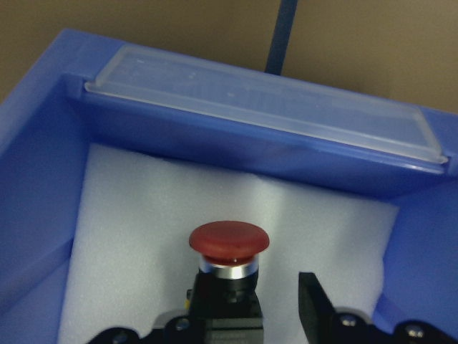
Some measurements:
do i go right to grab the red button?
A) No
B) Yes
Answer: A
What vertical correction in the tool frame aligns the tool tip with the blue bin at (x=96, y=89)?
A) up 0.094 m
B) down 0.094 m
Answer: A
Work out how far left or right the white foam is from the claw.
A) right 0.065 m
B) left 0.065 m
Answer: B
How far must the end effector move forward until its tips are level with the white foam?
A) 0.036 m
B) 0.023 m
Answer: B
